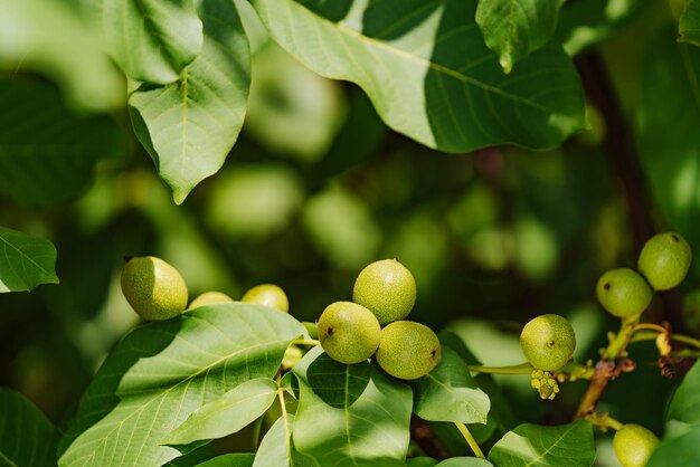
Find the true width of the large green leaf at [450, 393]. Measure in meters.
0.040
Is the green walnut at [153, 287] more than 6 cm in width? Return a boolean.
False
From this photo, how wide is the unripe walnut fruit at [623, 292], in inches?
1.3
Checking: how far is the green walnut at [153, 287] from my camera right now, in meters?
0.774
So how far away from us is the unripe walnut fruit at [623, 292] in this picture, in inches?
31.2
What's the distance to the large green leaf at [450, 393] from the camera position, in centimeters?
74.1
